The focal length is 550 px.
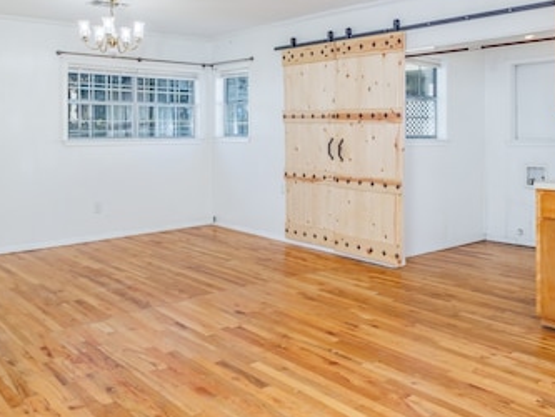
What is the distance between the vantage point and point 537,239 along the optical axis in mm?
3491

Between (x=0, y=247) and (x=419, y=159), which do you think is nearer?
(x=419, y=159)

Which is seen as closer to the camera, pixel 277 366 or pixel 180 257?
pixel 277 366

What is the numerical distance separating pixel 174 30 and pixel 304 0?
2482 millimetres

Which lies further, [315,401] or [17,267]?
[17,267]

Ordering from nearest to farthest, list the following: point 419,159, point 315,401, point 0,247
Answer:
point 315,401 → point 419,159 → point 0,247

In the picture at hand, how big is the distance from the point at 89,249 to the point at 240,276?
7.33 ft

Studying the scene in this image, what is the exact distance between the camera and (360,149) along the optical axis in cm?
547

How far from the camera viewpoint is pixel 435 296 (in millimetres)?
4336

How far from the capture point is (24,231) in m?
6.73

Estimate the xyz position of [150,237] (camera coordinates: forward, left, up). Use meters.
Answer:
(7.22, 1.48, -0.31)

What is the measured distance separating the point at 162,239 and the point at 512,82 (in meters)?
4.53

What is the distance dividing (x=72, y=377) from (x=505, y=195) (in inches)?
183

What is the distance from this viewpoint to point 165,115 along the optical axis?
7.66 meters

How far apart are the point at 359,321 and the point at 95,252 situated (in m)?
3.58

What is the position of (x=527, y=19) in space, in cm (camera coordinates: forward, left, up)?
(388, -193, 146)

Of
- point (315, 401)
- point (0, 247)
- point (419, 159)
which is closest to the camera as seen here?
point (315, 401)

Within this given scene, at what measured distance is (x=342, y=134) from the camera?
5657 millimetres

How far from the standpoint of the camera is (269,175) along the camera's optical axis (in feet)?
22.5

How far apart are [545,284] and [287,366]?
172 cm

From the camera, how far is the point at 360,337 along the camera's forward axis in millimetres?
3598

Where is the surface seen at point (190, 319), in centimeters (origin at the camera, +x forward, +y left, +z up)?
(415, 56, -74)

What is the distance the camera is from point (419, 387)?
9.46 feet
